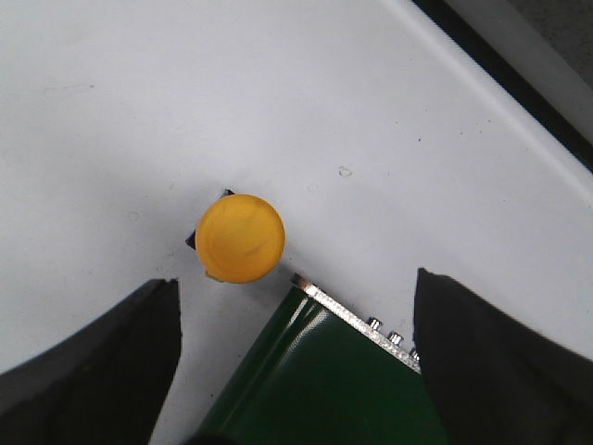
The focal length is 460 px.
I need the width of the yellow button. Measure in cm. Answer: Roughly 3.8 centimeters.
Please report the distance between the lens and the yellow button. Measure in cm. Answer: The camera is 19.6 centimeters from the yellow button.
